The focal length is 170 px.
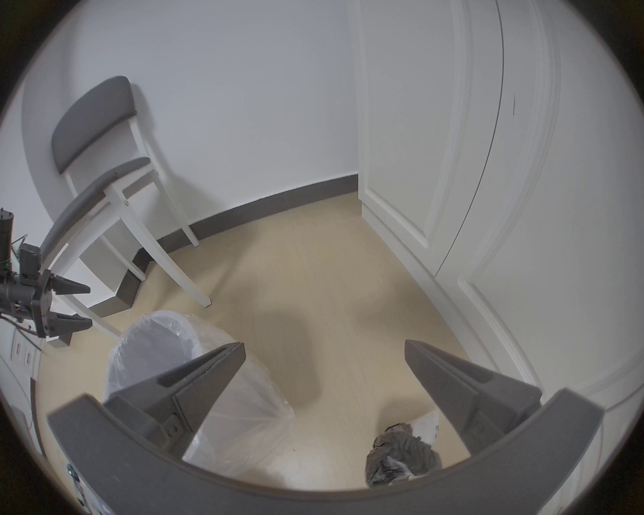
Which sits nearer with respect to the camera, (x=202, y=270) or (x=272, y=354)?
(x=272, y=354)

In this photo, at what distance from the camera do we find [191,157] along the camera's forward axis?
49.4 centimetres

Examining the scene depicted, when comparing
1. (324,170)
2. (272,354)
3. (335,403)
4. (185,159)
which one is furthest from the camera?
(324,170)

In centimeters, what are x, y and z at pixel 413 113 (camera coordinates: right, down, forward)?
(17.3, -27.3, 24.1)

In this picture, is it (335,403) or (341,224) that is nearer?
(335,403)

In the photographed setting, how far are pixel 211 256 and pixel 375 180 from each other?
0.669 metres

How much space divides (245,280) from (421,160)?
22.50 inches

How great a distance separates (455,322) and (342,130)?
774mm

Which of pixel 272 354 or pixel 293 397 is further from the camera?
pixel 272 354

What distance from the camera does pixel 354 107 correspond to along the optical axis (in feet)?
1.826

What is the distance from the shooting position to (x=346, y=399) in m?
0.293

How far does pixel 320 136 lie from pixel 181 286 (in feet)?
2.364

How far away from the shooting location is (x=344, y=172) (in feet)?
2.496

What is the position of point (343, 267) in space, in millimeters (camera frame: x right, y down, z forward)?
(68, 26, 528)

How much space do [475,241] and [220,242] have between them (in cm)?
84.7

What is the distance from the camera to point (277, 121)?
1.716 ft

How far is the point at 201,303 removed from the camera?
17.93 inches

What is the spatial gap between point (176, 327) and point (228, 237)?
0.601 m

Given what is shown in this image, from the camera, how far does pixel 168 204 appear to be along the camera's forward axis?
20.70 inches

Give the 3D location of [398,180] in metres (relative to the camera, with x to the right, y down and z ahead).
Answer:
(0.185, -0.189, 0.375)

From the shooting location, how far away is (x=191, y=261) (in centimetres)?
63.1

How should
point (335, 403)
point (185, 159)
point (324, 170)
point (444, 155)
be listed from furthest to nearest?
1. point (324, 170)
2. point (185, 159)
3. point (335, 403)
4. point (444, 155)

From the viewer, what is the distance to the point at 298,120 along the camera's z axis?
543 millimetres
